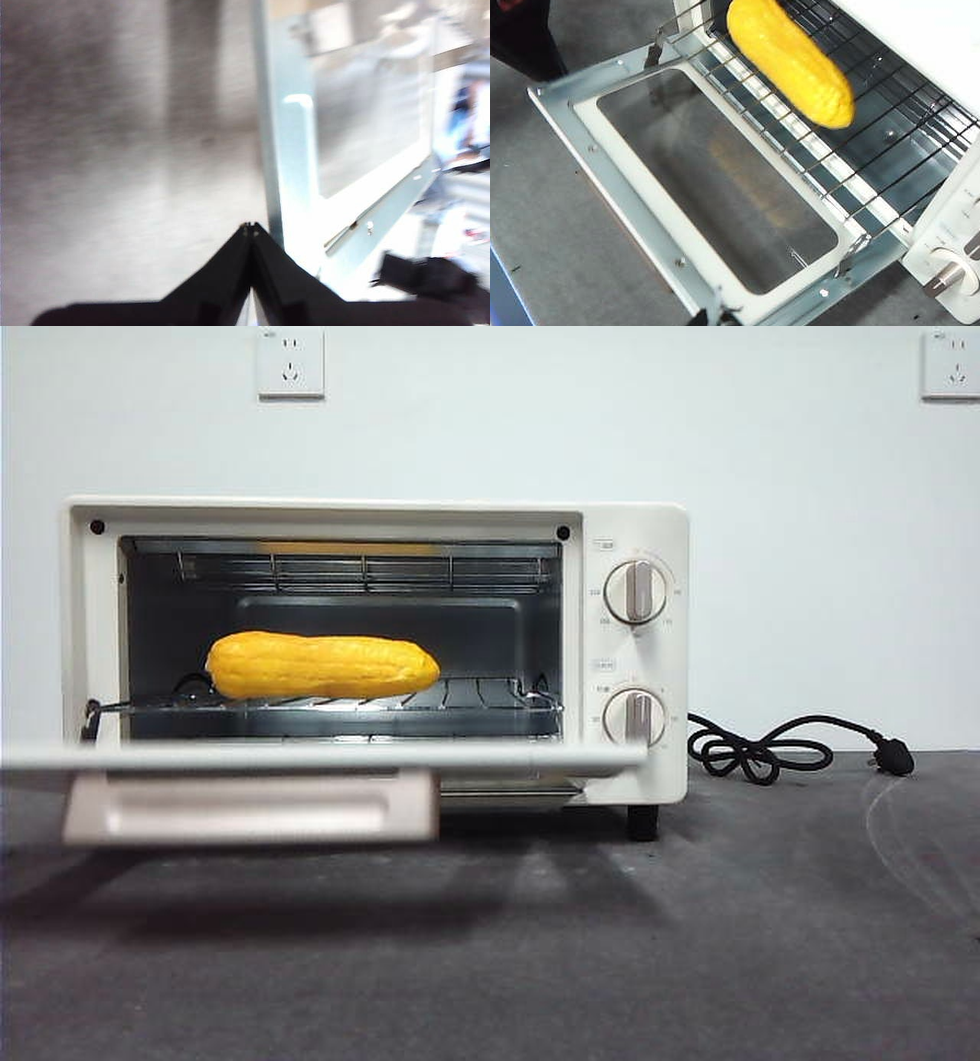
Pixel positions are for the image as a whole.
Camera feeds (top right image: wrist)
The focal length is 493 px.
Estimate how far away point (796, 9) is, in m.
0.49
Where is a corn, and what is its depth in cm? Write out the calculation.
Pixel: (789, 57)
Edge pixels: (770, 81), (814, 42)
Apparent size = √((814 − 770)² + (81 − 42)²) = 59 px
True size ≈ 4.1 cm
Depth = focal length × true size ÷ apparent size = 493 × 4.1 ÷ 59 = 34.3 cm
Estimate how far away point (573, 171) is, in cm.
45.7
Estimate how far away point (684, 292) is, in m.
0.32
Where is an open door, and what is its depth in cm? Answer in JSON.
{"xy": [630, 201], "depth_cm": 34.6}
